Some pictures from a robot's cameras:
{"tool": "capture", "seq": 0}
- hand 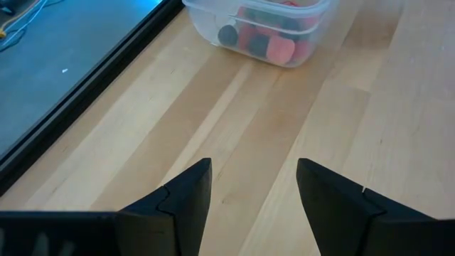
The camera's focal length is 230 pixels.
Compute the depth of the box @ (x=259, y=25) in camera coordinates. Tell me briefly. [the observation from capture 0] Depth: 8.8 inches.
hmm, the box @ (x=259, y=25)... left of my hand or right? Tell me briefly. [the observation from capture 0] Right for the box @ (x=259, y=25).
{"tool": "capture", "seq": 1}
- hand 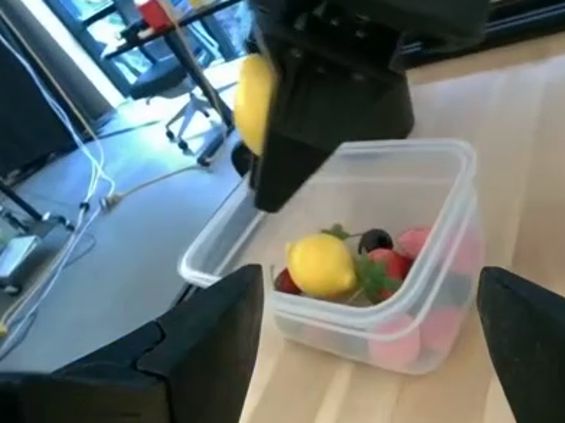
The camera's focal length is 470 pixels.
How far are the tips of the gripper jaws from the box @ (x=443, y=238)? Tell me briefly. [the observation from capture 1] About 5.1 inches.
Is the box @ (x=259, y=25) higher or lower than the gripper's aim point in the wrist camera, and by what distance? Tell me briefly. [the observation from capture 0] Nudge it 2.9 inches up.
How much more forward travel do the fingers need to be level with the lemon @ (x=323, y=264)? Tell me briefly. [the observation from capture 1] Looks like 6.0 inches.
